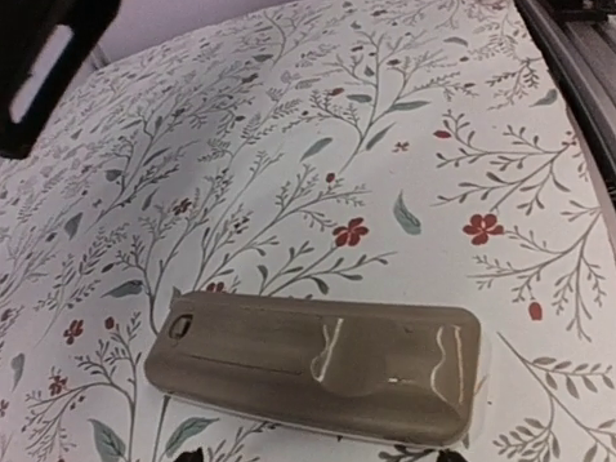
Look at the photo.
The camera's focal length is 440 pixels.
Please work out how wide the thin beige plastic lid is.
0.05 m
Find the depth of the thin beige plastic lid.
0.14 m
